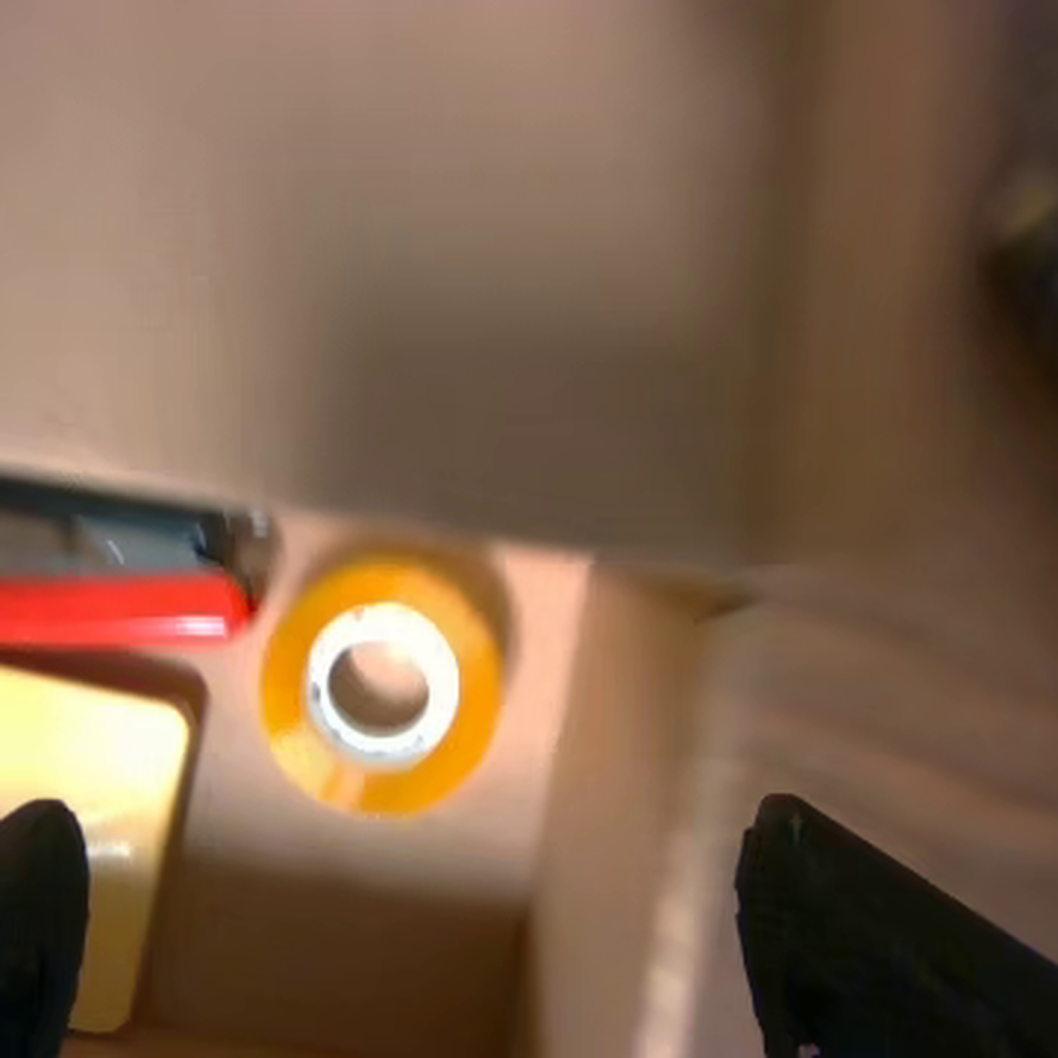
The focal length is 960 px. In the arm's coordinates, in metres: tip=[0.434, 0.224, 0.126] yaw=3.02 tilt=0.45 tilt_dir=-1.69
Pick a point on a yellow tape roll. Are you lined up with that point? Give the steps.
Yellow tape roll: pixel (386, 683)
Spot straight below the gripper: (406, 679)
Error right in the picture ~ -0.005 m
Error up in the picture ~ -0.002 m
Picture right, in the arm's axes = (cos(yaw), sin(yaw)) = (cos(3.02), sin(3.02)) = (-0.993, 0.121)
Picture up, in the arm's axes = (-sin(yaw), cos(yaw)) = (-0.121, -0.993)
Move = error right * picture right + error up * picture up = -0.005 * (-0.993, 0.121) + (-0.002) * (-0.121, -0.993) = (0.005, 0.001) m
New position = tip + move = (0.434, 0.224) + (0.005, 0.001) = (0.439, 0.225) m
Distance to move = sqrt(0.005**2 + 0.001**2) = 0.005 m
Lined up (within 0.02 m)? 0.005 < 0.02, so yes
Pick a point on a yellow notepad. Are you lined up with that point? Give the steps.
Yellow notepad: pixel (48, 747)
Spot straight below the gripper: (406, 679)
Error right in the picture ~ -0.084 m
Error up in the picture ~ -0.015 m
Picture right, in the arm's axes = (cos(yaw), sin(yaw)) = (cos(3.02), sin(3.02)) = (-0.993, 0.121)
Picture up, in the arm's axes = (-sin(yaw), cos(yaw)) = (-0.121, -0.993)
Move = error right * picture right + error up * picture up = -0.084 * (-0.993, 0.121) + (-0.015) * (-0.121, -0.993) = (0.085, 0.005) m
New position = tip + move = (0.434, 0.224) + (0.085, 0.005) = (0.519, 0.229) m
Distance to move = sqrt(0.085**2 + 0.005**2) = 0.085 m
Lined up (within 0.02 m)? 0.085 >= 0.02, so no
